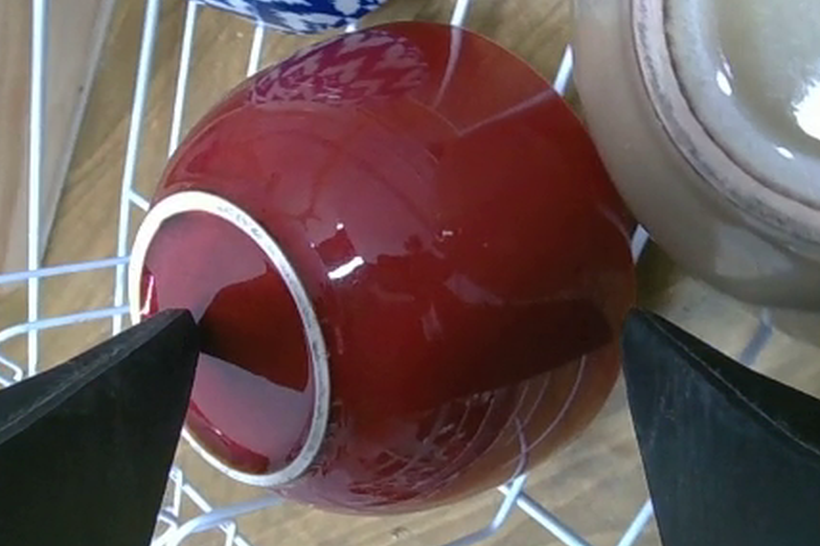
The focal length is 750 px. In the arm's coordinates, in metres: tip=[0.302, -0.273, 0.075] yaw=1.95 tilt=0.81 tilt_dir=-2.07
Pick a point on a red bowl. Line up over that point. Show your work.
Red bowl: at (389, 230)
Where the gripper would land: (407, 329)
Offset right in the image ≈ 0.008 m (as if seen from straight overhead; perspective puts the point's pixel left of the landing spot)
Offset up in the image ≈ 0.026 m
Image right, in the arm's axes = (cos(yaw), sin(yaw)) = (cos(1.95), sin(1.95)) = (-0.370, 0.929)
Image up, in the arm's axes = (-sin(yaw), cos(yaw)) = (-0.929, -0.370)
Move = offset right × image right + offset up × image up = 0.008 × (-0.370, 0.929) + 0.026 × (-0.929, -0.370) = (-0.027, -0.002) m
Goal = tip + move = (0.302, -0.273) + (-0.027, -0.002) = (0.275, -0.275) m
Distance to move = √((-0.027)² + (-0.002)²) = 0.027 m
Lined up already (within 0.02 m)? 0.027 ≥ 0.02, so no
